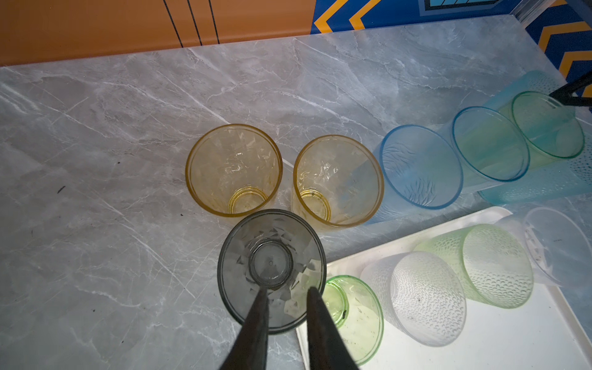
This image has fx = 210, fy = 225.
**Question:** In this image, is the tray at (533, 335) less than 84 centimetres from the tips of the fingers? Reply YES or NO.
**Answer:** YES

